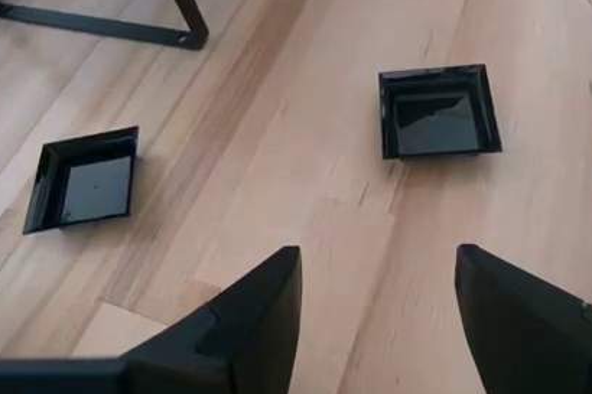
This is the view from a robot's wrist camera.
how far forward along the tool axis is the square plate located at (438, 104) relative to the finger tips 18.0 centimetres ahead.
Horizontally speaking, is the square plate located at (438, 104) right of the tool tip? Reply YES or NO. YES
